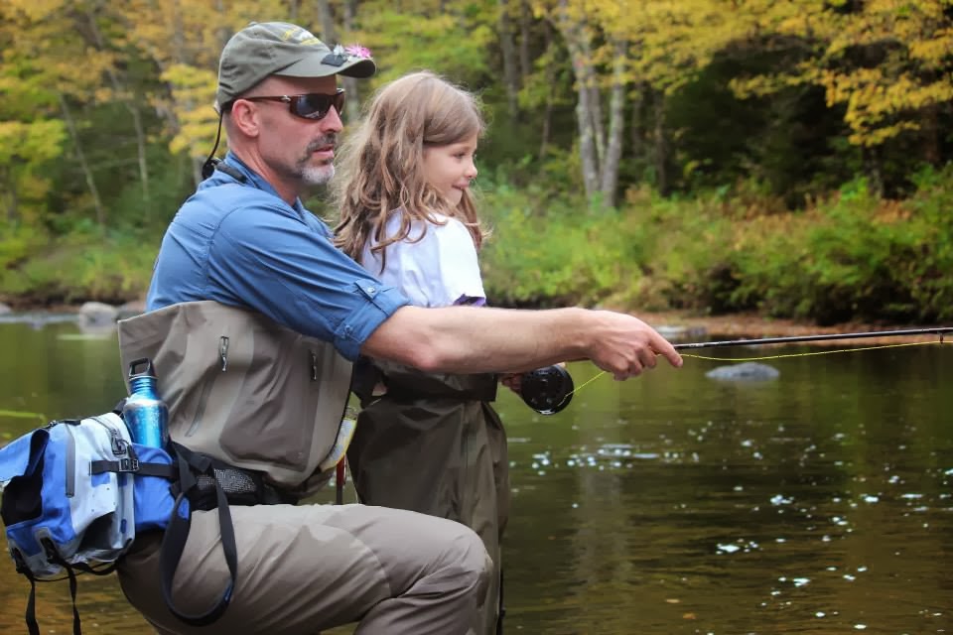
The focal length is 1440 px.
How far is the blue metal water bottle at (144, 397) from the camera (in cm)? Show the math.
Endpoints: (145, 358), (144, 446)
True size ≈ 16.0 cm
Size in pixels = sqrt((145 - 144)^2 + (446 - 358)^2) = 88 px
Depth = focal length * true size / size in pixels = 1440 * 16.0 / 88 = 261.8 cm
